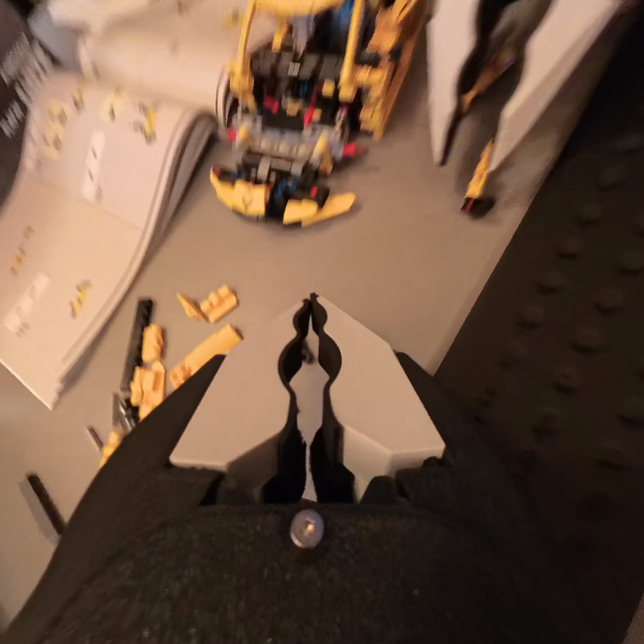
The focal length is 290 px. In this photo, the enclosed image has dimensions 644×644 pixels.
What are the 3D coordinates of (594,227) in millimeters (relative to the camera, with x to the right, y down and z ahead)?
(138, -47, 152)

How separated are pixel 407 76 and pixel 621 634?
1.078 ft

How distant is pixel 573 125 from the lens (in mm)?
190

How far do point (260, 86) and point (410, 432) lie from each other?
263 mm

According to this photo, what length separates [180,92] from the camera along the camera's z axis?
0.816 ft

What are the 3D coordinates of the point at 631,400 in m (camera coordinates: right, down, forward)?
(0.131, 0.034, 0.126)

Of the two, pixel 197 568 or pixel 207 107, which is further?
pixel 207 107

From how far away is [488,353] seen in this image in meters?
0.15

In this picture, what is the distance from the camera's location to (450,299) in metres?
0.18

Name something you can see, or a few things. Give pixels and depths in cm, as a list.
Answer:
- grey table [362,265]: 19.7 cm
- black perforated mat [567,354]: 13.8 cm
- model [298,130]: 19.9 cm
- open instruction booklet [81,205]: 25.6 cm

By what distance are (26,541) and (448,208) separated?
37.0 centimetres

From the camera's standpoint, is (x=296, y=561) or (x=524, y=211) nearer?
(x=296, y=561)

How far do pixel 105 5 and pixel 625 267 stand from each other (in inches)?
22.07

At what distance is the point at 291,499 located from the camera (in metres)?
0.17

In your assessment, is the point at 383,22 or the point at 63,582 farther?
the point at 383,22

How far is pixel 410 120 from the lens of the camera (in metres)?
0.22

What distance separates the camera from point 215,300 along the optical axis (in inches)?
8.10

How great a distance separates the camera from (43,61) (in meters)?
0.30
